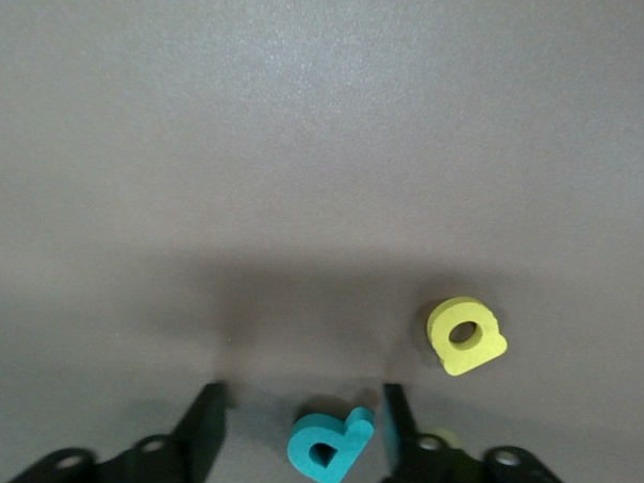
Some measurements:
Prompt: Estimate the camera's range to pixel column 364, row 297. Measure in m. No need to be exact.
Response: approximately 0.15 m

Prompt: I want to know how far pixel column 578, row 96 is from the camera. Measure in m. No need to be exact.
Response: approximately 0.14 m

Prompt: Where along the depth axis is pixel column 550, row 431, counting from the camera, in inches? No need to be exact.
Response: approximately 6 in

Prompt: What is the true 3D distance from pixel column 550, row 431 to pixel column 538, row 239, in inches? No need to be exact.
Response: approximately 3 in

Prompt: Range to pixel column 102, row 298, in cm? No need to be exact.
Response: approximately 15 cm

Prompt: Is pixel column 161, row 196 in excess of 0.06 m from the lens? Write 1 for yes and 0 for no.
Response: 1

